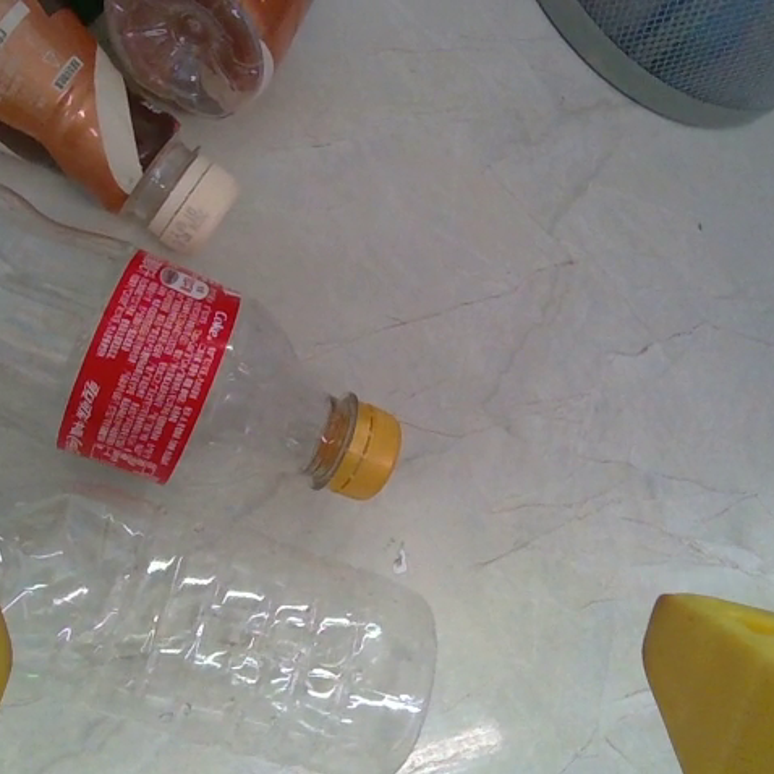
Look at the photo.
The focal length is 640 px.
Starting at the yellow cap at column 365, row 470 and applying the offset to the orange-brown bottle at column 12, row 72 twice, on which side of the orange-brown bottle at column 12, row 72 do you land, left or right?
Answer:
Left.
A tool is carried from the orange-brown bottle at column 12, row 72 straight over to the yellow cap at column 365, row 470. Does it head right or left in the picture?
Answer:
Right.
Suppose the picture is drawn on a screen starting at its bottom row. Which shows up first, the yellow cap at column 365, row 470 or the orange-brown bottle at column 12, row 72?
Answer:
The yellow cap.
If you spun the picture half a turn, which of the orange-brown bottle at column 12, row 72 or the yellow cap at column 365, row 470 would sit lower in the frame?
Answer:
The orange-brown bottle.
